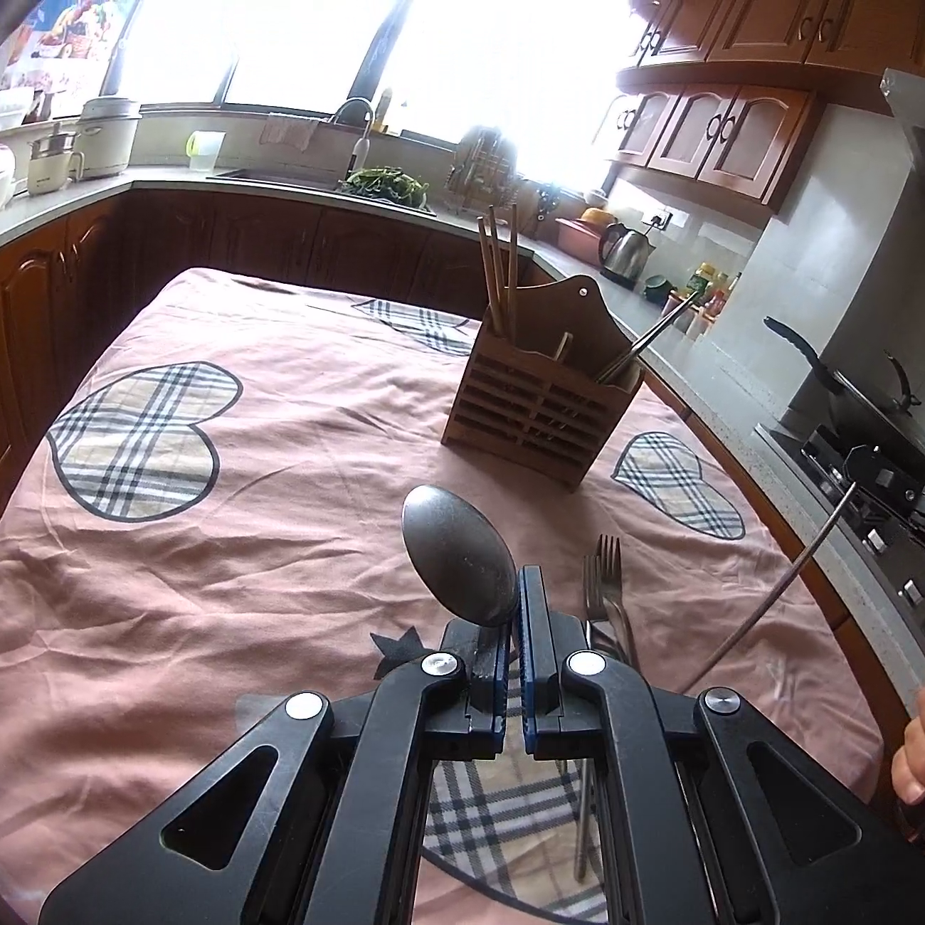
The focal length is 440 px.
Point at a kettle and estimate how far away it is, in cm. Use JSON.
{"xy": [630, 248], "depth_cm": 144.6}
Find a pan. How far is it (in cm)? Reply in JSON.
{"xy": [863, 415], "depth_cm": 57.4}
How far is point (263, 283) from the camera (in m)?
0.526
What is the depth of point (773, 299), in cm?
87.6
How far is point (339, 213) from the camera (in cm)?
110.0
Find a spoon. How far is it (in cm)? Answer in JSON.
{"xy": [460, 557], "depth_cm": 8.6}
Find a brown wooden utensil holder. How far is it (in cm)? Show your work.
Position in the image: (523, 406)
Edges: (463, 374), (614, 428)
Size in the image = √((614 − 463)² + (428 − 374)²) = 160 px
Real size ≈ 14.2 cm
Depth = focal length × real size / size in the image = 440 × 14.2 / 160 = 39.0 cm
